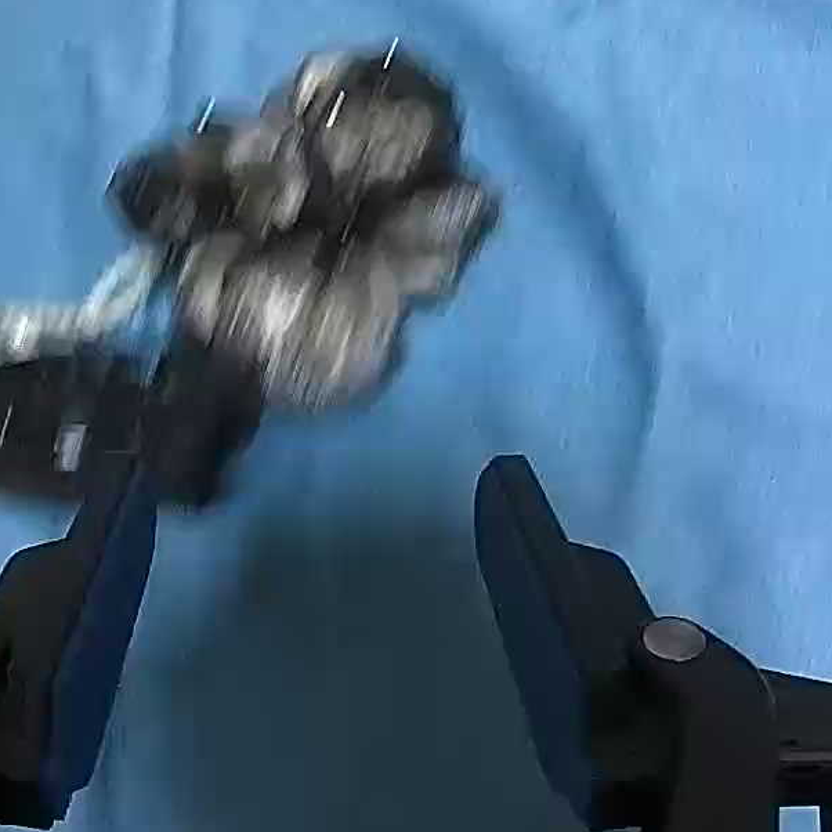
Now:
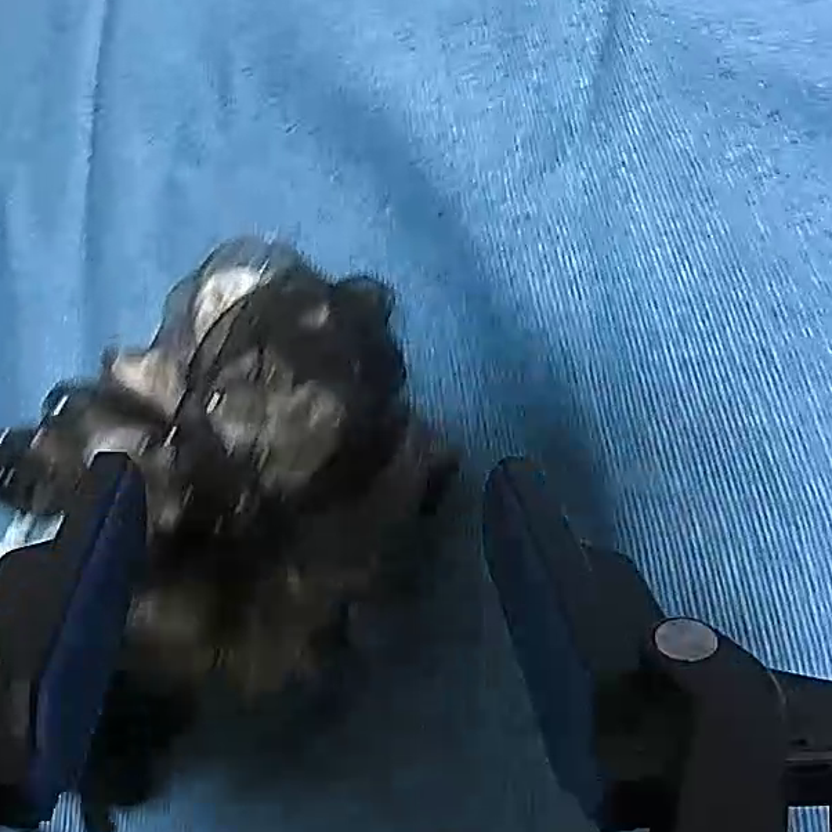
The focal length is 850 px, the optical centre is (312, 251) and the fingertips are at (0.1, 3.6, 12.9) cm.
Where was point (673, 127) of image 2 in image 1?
[666, 5]
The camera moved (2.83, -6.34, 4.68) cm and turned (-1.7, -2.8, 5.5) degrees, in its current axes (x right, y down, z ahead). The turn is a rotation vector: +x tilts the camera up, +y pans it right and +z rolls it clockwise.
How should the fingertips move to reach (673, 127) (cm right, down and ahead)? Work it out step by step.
Match in image 1: (666, 5)
Lens distortion: too large to triangulate
Depth ≈ 17.9 cm
Right of the camera ≈ 8.2 cm
Down from the camera ≈ -2.8 cm
From the fingertips = (right, down, depth) - fingertips = (8.2, -2.8, 17.9) - (0.1, 3.6, 12.9) = (8.1, -6.4, 5.0) cm
Between the fingers? no
